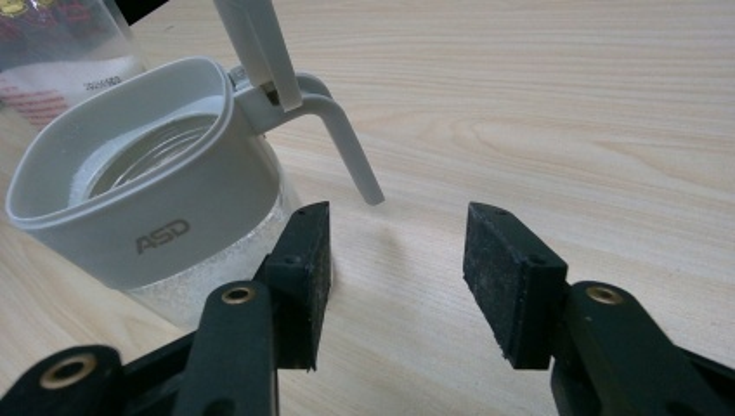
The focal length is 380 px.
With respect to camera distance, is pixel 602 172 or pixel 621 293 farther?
pixel 602 172

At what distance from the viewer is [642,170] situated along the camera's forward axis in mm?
185

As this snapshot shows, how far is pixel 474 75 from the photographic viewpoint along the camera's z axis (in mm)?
270

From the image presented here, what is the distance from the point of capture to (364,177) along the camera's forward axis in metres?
0.172

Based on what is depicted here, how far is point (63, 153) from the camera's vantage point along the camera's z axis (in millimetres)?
141

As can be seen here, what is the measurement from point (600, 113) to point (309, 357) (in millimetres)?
219

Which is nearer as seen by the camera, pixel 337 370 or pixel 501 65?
pixel 337 370

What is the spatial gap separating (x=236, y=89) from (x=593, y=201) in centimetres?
16.7

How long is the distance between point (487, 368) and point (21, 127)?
54.0cm

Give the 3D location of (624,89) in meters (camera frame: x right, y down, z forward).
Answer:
(0.154, -0.071, 0.223)

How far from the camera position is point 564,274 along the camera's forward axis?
71 mm

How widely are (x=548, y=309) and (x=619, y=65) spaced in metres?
0.236

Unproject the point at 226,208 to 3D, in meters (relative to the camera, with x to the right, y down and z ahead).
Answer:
(-0.045, 0.000, 0.120)

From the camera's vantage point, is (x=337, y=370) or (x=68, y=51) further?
(x=68, y=51)

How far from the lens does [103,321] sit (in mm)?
210

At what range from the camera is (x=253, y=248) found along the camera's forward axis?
137 mm

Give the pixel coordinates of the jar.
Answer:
[139,215]

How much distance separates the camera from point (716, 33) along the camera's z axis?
23.5 centimetres
